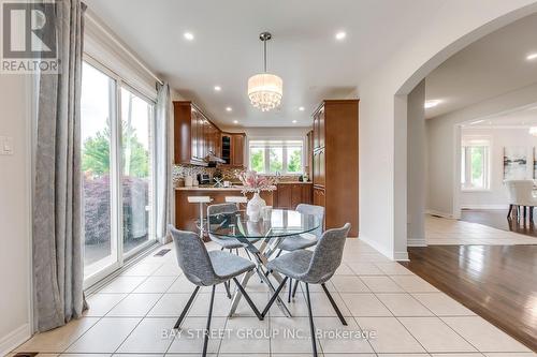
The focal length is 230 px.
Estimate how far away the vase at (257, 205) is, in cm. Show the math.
Edge pixels: (259, 193), (248, 219)
Physical span ≈ 28.5 cm
Span in the image = √((259 − 248)² + (219 − 193)²) = 28 px
Depth = focal length × physical span ÷ span in the image = 230 × 28.5 ÷ 28 = 234.1 cm
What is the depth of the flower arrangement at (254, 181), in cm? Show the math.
Edge pixels: (239, 180), (275, 178)
Physical span ≈ 35.6 cm
Span in the image = √((275 − 239)² + (180 − 178)²) = 36 px
Depth = focal length × physical span ÷ span in the image = 230 × 35.6 ÷ 36 = 227.4 cm
